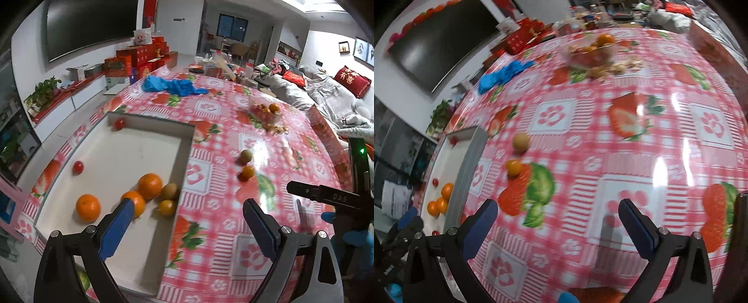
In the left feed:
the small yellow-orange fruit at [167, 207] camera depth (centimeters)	18.3
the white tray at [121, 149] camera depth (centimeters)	26.2
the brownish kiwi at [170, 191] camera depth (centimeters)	19.7
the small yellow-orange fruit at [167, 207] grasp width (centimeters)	2.4
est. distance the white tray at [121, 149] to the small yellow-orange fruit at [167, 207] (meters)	0.155
